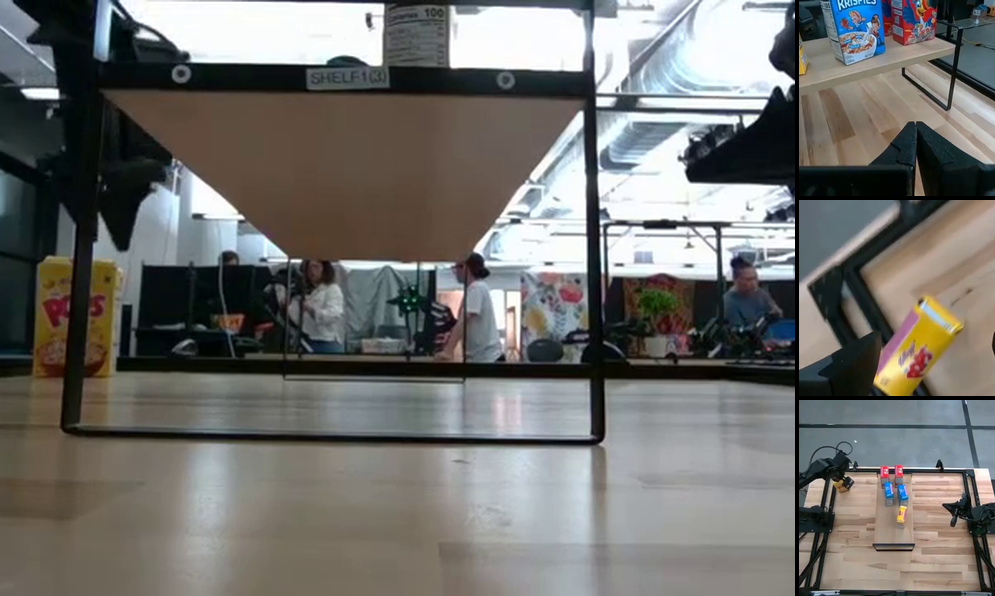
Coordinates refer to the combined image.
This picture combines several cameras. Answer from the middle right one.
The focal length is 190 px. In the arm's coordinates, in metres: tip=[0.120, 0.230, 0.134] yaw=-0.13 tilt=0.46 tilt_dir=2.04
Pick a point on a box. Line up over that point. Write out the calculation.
Box: pixel (908, 359)
Where the gripper would land: (945, 337)
Offset right in the picture: about -0.025 m
Offset up in the picture: about -0.015 m
Picture right, in the arm's axes = (cos(yaw), sin(yaw)) = (cos(-0.13), sin(-0.13)) = (0.992, -0.130)
Picture up, in the arm's axes = (-sin(yaw), cos(yaw)) = (0.130, 0.992)
Move = offset right * picture right + offset up * picture up = -0.025 * (0.992, -0.130) + (-0.015) * (0.130, 0.992) = (-0.027, -0.012) m
New position = tip + move = (0.120, 0.230) + (-0.027, -0.012) = (0.093, 0.218) m
Distance to move = sqrt((-0.027)^2 + (-0.012)^2) = 0.030 m
Lined up before moving (within 0.02 m)? 0.030 >= 0.02, so no
